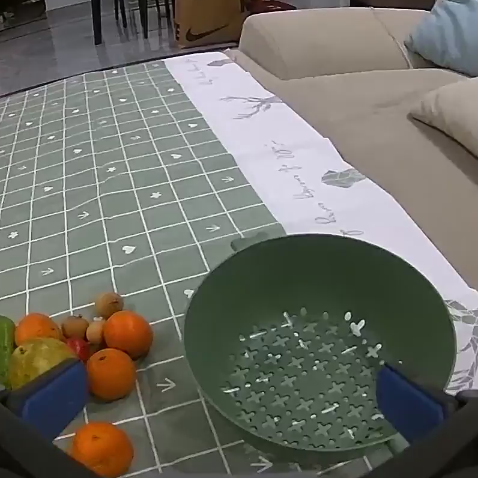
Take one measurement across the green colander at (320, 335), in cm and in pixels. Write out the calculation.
Physical size ~ 19.1 cm
Edges: (231, 422), (400, 258)
Apparent size = sqrt((400 - 231)**2 + (422 - 258)**2) = 235 px
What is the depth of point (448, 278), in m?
0.44
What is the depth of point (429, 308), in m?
0.33
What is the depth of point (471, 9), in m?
0.87
